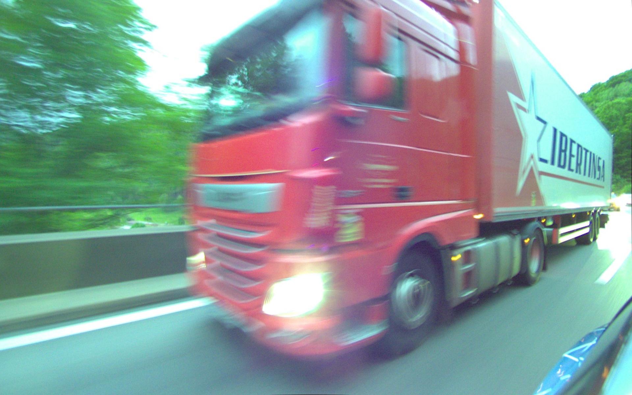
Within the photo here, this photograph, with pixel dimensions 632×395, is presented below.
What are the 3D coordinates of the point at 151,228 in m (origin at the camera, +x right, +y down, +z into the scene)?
(-2.67, 0.56, 5.47)

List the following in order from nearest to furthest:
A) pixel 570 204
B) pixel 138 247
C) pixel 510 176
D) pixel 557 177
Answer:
pixel 510 176 → pixel 138 247 → pixel 557 177 → pixel 570 204

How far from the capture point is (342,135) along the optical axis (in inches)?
103

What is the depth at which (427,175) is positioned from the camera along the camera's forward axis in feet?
10.5

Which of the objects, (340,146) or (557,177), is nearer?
(340,146)

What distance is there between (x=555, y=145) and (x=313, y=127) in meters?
5.76

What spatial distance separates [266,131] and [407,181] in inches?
58.4

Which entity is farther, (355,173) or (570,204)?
(570,204)

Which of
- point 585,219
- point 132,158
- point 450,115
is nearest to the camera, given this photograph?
point 450,115

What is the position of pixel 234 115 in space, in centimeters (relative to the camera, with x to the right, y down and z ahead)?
(-102, -100, 432)

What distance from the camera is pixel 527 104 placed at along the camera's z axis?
5.10m

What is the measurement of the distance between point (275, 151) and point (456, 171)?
1.98 metres

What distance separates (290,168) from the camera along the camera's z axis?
10.1 ft

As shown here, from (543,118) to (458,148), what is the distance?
10.9 feet

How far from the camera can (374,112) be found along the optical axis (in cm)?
270

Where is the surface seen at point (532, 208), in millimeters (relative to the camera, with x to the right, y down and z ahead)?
(3628, 231, 5365)

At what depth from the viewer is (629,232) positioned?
13.2 m

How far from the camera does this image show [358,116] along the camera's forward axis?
8.57ft

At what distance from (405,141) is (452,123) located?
95cm

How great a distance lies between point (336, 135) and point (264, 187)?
1.10 meters

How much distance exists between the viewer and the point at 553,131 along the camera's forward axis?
6228 mm

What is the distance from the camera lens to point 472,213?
3911 millimetres

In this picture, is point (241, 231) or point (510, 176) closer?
point (241, 231)
